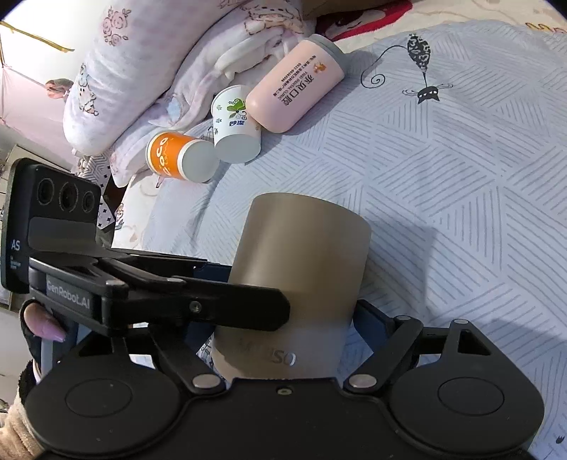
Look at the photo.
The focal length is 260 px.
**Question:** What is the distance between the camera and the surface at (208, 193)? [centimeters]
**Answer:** Estimated at 33.6 cm.

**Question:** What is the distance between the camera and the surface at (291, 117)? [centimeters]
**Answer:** Estimated at 24.7 cm.

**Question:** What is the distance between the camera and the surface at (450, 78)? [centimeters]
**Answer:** Estimated at 16.1 cm.

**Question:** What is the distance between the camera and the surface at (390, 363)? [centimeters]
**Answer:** Estimated at 6.2 cm.

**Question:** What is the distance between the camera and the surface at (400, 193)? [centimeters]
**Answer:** Estimated at 17.0 cm.

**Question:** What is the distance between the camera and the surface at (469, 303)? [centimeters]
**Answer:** Estimated at 12.1 cm.

